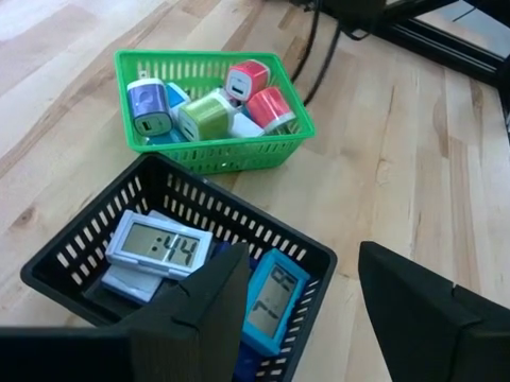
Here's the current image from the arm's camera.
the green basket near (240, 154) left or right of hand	left
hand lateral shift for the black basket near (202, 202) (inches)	2.6 to the left
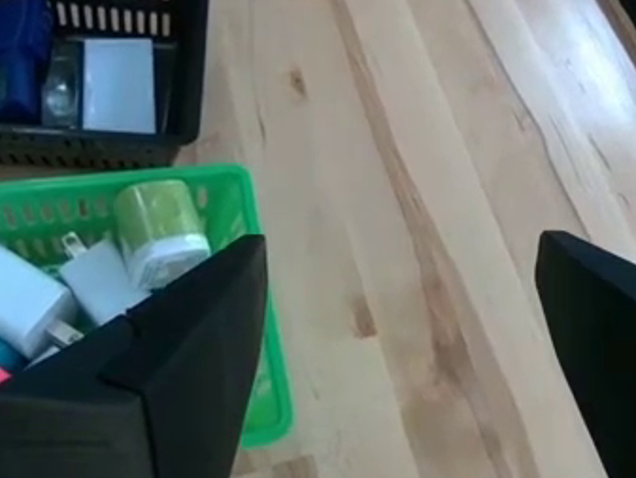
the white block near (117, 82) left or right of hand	left
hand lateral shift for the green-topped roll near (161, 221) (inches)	3.5 to the left
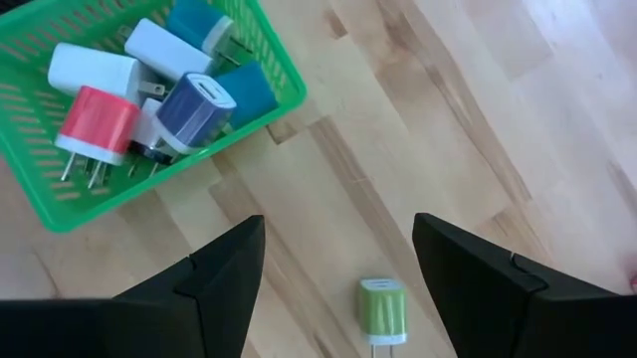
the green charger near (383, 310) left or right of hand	right
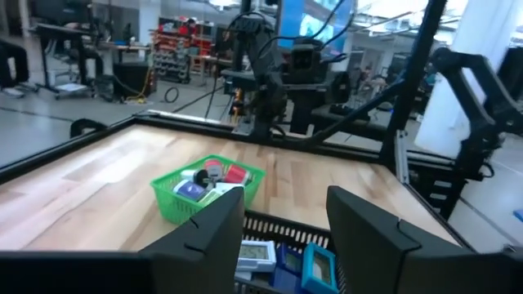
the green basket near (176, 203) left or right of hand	left
